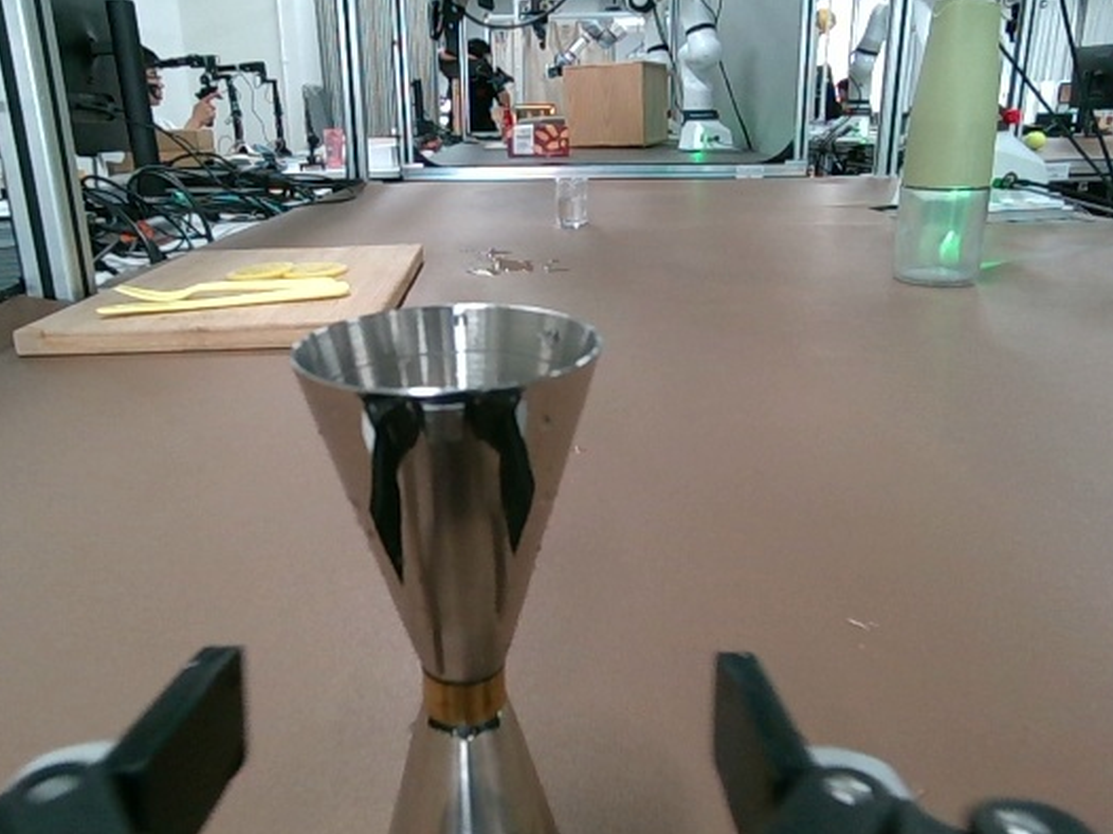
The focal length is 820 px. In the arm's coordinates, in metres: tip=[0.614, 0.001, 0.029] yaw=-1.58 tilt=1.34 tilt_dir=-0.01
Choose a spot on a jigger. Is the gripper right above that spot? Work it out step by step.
Jigger: at (447, 477)
Going straight down, the gripper lands at: (494, 824)
Error right in the picture ≈ -0.001 m
Error up in the picture ≈ -0.020 m (as if seen from straight overhead; perspective puts the point's pixel above the landing spot)
Picture right, in the arm's axes = (cos(yaw), sin(yaw)) = (cos(-1.58), sin(-1.58)) = (-0.009, -1.000)
Picture up, in the arm's axes = (-sin(yaw), cos(yaw)) = (1.000, -0.009)
Move = error right × picture right + error up × picture up = -0.001 × (-0.009, -1.000) + (-0.020) × (1.000, -0.009) = (-0.020, 0.001) m
Goal = tip + move = (0.614, 0.001) + (-0.020, 0.001) = (0.594, 0.002) m
Length of the move = √((-0.020)² + 0.001²) = 0.02002 m
Lined up (within 0.02 m)? 0.02002 ≥ 0.02, so no
